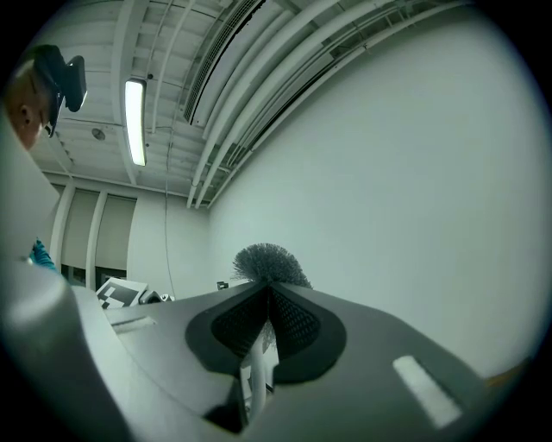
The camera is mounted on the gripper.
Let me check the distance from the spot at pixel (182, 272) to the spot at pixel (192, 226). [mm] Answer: 919 mm
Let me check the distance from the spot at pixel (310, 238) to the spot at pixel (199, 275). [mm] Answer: 2415 mm
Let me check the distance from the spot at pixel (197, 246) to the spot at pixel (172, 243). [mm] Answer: 487 mm
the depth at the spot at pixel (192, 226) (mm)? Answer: 2408 mm
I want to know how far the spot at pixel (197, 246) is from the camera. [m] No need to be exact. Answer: 2.36 m
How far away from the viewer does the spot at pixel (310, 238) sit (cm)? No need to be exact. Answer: 74 cm
